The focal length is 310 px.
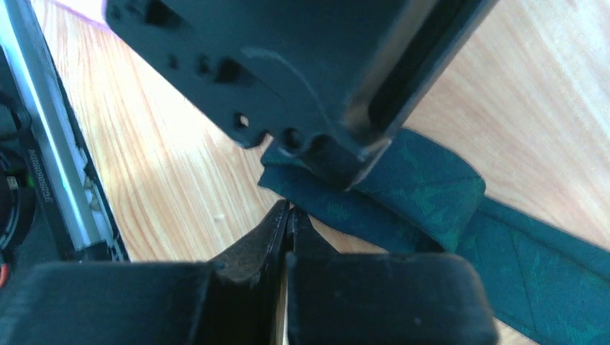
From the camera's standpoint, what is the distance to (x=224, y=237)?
0.162 metres

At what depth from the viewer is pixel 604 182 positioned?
0.426ft

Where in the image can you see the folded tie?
(424, 188)

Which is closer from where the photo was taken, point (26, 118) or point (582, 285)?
point (582, 285)

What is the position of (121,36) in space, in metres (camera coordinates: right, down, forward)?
(-0.042, -0.031, 0.071)

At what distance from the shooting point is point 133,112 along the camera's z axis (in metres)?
0.176

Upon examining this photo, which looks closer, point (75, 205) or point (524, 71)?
point (524, 71)

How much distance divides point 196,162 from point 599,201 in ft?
0.617

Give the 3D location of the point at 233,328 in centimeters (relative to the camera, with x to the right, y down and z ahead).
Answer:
(-1.1, 2.7, 5.1)

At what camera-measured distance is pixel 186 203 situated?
0.167 m

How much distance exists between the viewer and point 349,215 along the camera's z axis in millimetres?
136

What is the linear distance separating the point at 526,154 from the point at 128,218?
205 mm

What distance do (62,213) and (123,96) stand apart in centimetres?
7.9

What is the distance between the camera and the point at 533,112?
5.37 inches

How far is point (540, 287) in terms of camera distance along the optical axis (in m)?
0.123

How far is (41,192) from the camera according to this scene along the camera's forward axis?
0.181 meters

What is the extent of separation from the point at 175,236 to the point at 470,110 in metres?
0.162

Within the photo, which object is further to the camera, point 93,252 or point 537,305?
point 93,252
